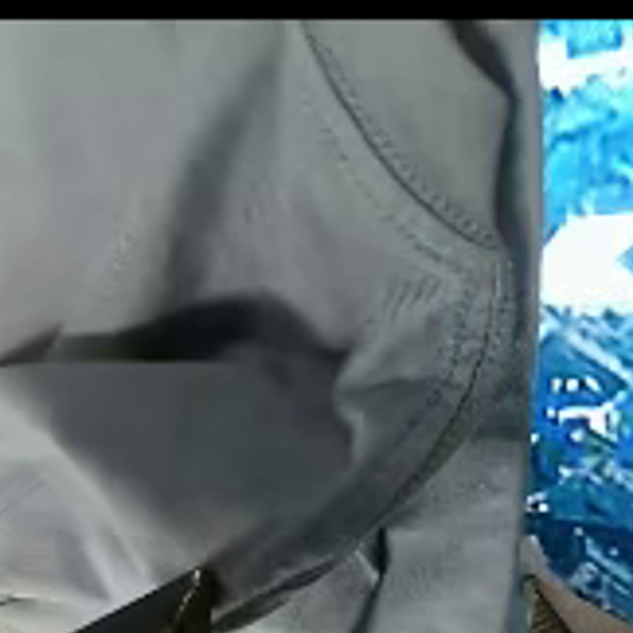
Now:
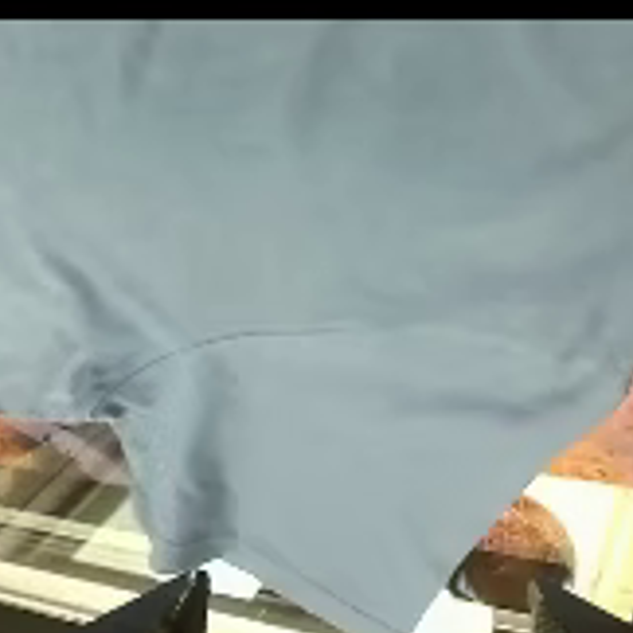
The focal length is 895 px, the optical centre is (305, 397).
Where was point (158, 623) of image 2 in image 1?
on the gripper
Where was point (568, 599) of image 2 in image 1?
on the gripper
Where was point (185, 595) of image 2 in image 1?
on the gripper
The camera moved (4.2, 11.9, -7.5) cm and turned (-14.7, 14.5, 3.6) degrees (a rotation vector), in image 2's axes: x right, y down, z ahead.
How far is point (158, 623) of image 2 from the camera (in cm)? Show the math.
Match in image 1: it moves with the camera, so can't triangulate
Depth ≈ 16.1 cm
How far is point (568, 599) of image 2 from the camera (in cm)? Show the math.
Match in image 1: it moves with the camera, so can't triangulate
Depth ≈ 17.4 cm
